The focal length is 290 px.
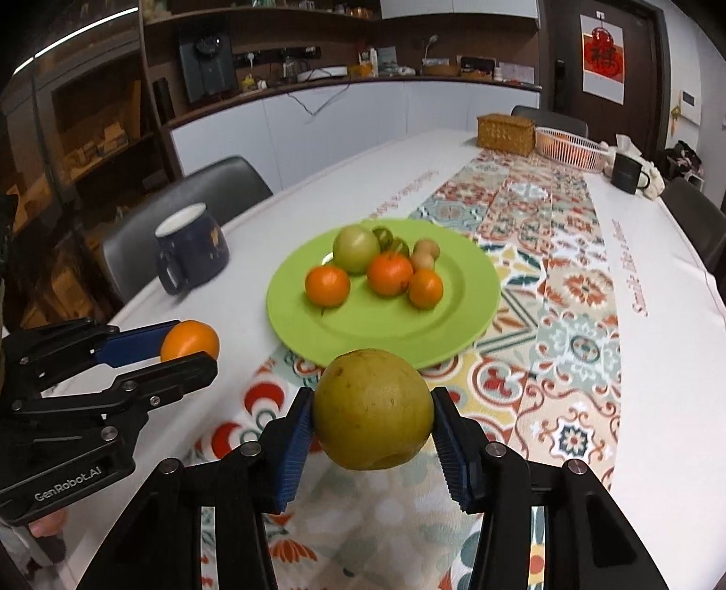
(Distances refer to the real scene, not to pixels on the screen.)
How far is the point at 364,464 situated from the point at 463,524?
0.307 feet

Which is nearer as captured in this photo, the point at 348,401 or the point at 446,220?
the point at 348,401

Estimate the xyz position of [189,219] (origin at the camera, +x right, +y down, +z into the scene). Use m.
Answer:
(-0.231, -0.104, 0.328)

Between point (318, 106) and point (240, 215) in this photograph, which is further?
point (318, 106)

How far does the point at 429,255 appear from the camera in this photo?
27.0 cm

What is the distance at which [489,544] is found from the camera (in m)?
0.037

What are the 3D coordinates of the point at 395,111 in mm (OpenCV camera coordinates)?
(196, -1173, 1580)

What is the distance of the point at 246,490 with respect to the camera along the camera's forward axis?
5.4 cm

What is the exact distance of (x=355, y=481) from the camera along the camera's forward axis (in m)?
0.151

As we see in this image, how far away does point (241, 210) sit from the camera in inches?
20.70

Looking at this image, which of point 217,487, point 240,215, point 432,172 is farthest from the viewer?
point 432,172

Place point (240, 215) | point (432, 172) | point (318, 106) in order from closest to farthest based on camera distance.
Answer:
point (240, 215) < point (432, 172) < point (318, 106)

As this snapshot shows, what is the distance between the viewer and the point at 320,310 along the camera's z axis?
26.2 cm

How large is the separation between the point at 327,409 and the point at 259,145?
3.701 ft

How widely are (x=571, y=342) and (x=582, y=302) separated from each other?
0.211ft

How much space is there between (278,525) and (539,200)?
55.7 cm

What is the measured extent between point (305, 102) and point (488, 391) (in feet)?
4.228

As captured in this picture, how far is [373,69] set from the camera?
1366mm

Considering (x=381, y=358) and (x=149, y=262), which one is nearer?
(x=381, y=358)

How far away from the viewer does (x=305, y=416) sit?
3.65 inches

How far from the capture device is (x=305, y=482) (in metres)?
0.153

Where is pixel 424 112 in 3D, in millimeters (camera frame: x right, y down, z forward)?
(400, -1237, 1644)

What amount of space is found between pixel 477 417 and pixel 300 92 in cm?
129.9
